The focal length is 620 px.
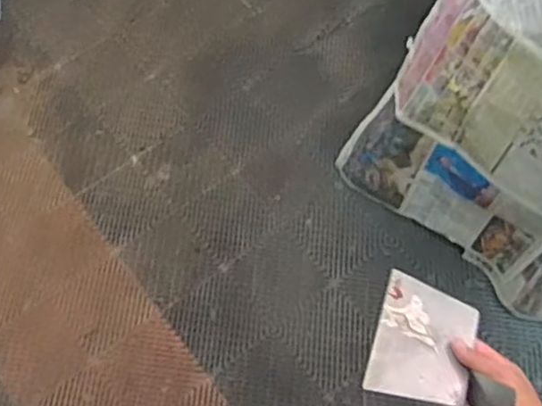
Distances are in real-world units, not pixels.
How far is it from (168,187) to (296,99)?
0.449m

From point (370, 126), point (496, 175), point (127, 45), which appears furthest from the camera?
point (127, 45)

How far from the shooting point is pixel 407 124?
1.438m

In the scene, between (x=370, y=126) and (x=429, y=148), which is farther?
(x=370, y=126)

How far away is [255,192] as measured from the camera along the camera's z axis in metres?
1.684

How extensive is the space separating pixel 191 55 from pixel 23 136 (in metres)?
0.552

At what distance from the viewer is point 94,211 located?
160.9 centimetres

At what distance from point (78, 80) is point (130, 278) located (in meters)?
0.632

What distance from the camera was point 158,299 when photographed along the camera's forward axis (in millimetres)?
1519

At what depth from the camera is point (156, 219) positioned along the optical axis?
1622mm

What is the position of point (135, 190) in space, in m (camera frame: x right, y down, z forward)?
(-0.376, -0.034, 1.653)

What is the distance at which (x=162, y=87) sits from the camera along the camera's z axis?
1.791 metres

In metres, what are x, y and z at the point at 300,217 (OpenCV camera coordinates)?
(0.067, 0.038, 1.652)

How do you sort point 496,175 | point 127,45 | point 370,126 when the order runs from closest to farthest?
point 496,175, point 370,126, point 127,45

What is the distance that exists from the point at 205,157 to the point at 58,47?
0.578 metres

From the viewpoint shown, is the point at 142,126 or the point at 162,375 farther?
the point at 142,126

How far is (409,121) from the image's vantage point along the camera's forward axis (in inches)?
56.40

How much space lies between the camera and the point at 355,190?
169.4 cm

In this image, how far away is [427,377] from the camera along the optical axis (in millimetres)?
672

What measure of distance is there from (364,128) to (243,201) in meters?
0.362

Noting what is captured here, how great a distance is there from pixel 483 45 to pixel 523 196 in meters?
0.317

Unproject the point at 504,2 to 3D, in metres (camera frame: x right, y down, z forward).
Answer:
(0.404, -0.358, 1.186)
